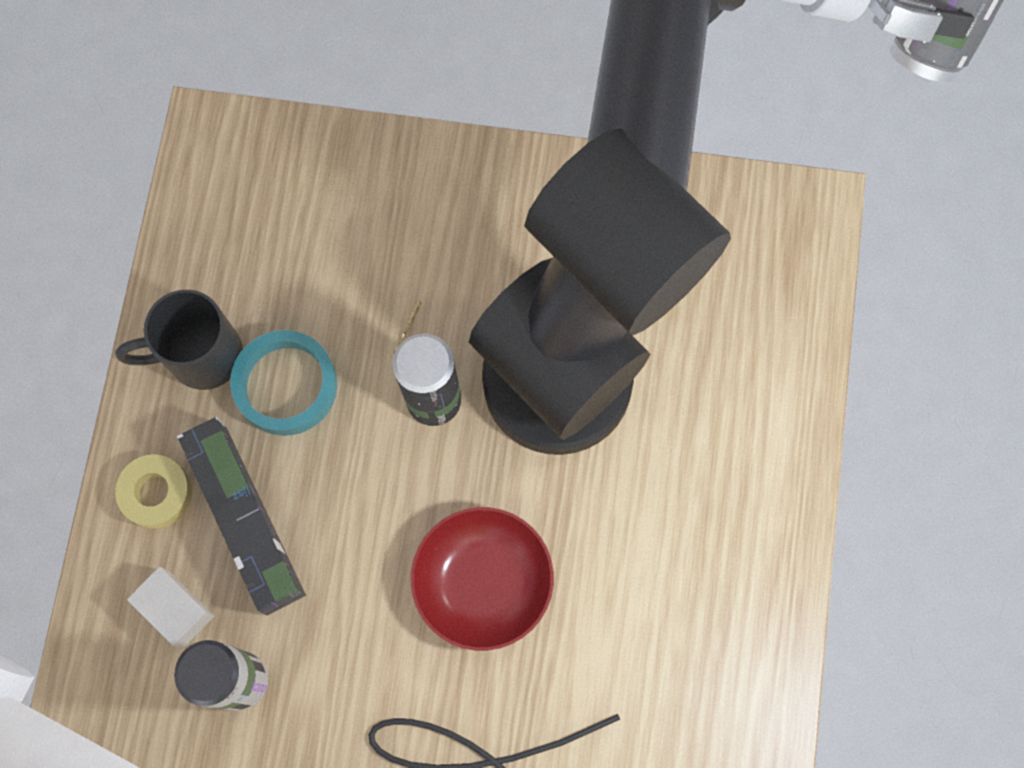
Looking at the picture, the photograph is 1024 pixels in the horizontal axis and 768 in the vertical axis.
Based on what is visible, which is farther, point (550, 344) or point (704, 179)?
point (704, 179)

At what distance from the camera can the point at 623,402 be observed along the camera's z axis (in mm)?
1264

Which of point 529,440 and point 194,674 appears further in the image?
point 529,440

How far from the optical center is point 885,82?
7.942 feet

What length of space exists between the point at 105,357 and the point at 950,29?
1.550 metres

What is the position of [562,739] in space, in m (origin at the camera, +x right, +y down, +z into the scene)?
(0.045, 0.316, 1.215)

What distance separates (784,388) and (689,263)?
0.337m

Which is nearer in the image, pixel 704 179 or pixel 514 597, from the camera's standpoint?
pixel 514 597

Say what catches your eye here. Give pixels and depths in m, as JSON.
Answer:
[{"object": "box", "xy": [241, 516], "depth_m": 1.231}, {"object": "jar", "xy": [945, 49], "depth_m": 1.278}]

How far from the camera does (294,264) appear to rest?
52.83 inches

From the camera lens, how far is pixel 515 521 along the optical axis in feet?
4.075

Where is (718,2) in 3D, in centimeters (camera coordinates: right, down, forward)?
(18.0, -33.3, 119.2)

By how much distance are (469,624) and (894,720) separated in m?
1.142

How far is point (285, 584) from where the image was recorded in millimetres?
1214

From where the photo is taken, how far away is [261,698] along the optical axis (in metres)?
1.228

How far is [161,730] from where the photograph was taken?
122.9cm

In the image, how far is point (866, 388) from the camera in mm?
2277

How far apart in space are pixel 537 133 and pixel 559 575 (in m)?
0.444
